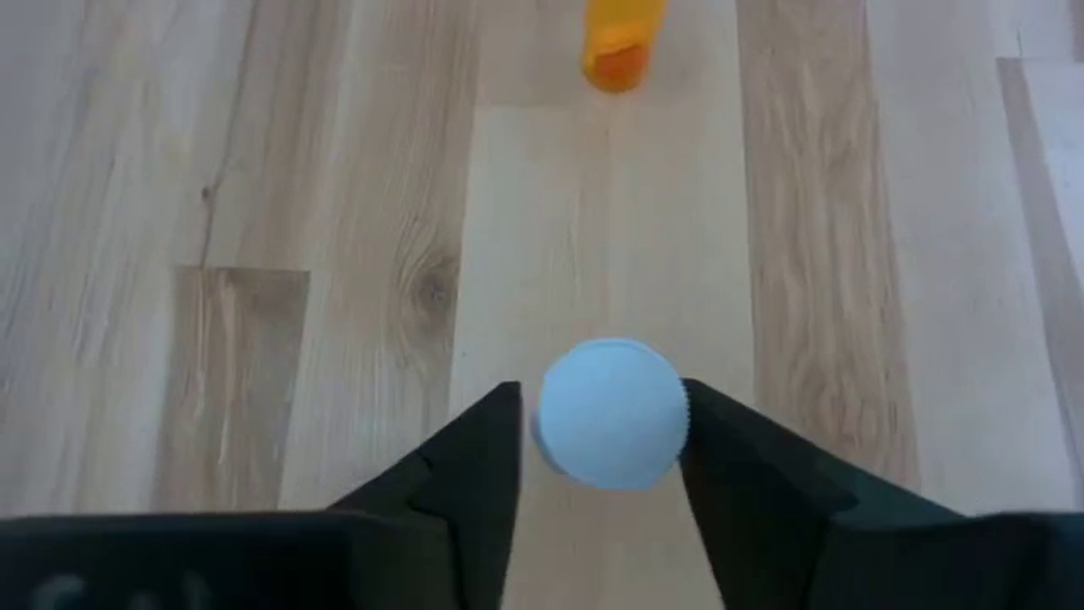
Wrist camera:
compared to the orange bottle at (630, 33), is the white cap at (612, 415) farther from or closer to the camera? closer
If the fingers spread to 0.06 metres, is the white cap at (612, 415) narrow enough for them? yes
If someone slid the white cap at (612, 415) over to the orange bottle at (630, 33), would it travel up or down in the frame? up
